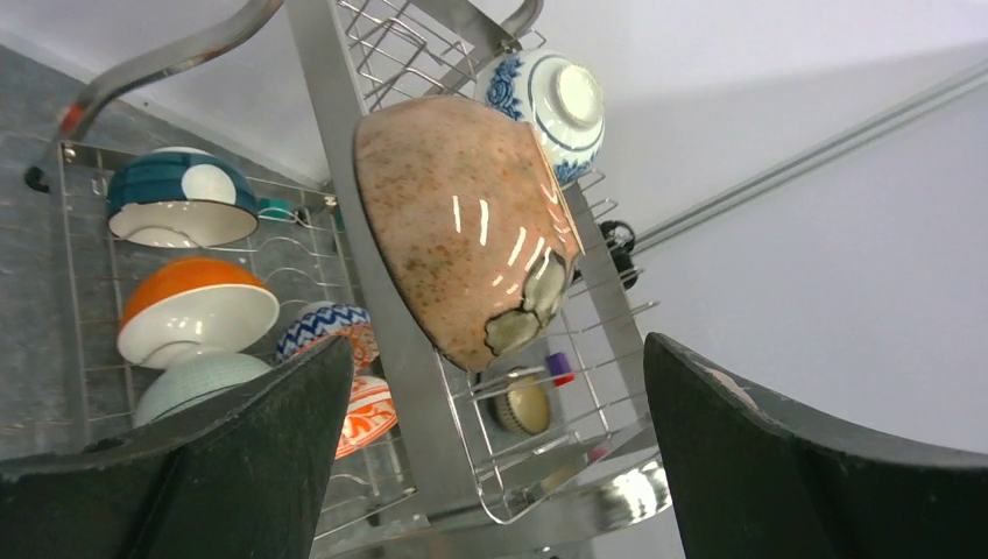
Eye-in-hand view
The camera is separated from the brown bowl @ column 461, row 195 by 180 millimeters.
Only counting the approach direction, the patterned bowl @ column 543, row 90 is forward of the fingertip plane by 256 millimeters.
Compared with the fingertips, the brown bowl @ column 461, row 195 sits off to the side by 12 millimeters left.
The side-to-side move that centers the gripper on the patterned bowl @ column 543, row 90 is 34 millimeters right.
